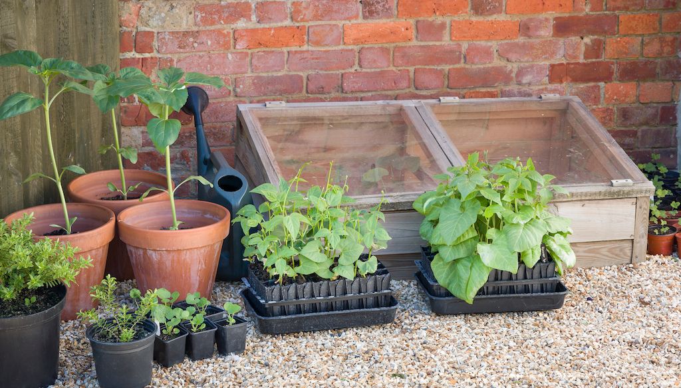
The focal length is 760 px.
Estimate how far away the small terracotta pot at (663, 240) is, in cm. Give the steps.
Edge pixels: (659, 224), (659, 255)
True size ≈ 13.3 cm
Apparent size = 255 − 224 = 31 px
Distance = focal length × true size ÷ apparent size = 760 × 13.3 ÷ 31 = 326.1 cm
